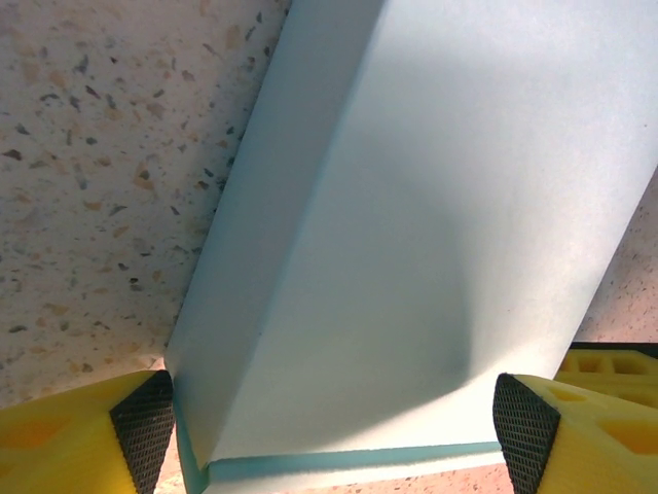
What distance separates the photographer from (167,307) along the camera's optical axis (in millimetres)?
99

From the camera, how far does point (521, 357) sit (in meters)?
0.11

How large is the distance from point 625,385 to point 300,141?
0.460 ft

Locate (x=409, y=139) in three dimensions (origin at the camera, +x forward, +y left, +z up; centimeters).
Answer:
(7.0, -1.4, 1.9)

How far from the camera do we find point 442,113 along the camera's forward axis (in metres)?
0.07

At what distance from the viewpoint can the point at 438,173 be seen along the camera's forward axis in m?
0.07

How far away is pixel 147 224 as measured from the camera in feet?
0.30

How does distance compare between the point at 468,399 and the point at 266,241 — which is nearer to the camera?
the point at 266,241

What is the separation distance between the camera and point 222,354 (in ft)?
0.26

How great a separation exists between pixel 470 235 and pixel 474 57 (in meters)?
0.03

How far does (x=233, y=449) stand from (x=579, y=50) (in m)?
0.10

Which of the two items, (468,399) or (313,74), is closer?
(313,74)

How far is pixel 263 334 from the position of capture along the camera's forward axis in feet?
0.24

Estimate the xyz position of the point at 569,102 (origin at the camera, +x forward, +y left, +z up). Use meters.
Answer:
(0.083, -0.050, 0.030)

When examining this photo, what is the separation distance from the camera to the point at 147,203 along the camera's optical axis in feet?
0.29

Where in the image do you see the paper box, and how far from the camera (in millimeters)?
(411, 237), 76 millimeters

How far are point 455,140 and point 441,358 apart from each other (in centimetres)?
4.9
